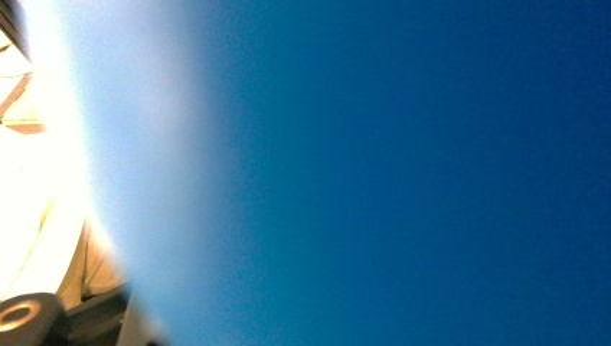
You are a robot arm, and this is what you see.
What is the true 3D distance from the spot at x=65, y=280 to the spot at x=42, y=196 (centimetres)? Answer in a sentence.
The spot at x=42, y=196 lies at a distance from the spot at x=65, y=280 of about 9.1 centimetres.
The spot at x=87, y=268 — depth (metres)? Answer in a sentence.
The spot at x=87, y=268 is at a depth of 0.360 metres.
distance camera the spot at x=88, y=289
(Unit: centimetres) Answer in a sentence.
The range from the camera to the spot at x=88, y=289 is 37.3 centimetres.
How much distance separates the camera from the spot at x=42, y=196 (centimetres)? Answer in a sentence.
The range from the camera to the spot at x=42, y=196 is 32.6 centimetres.
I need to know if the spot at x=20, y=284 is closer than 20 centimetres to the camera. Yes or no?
No.
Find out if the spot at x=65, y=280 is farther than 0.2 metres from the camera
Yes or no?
Yes.
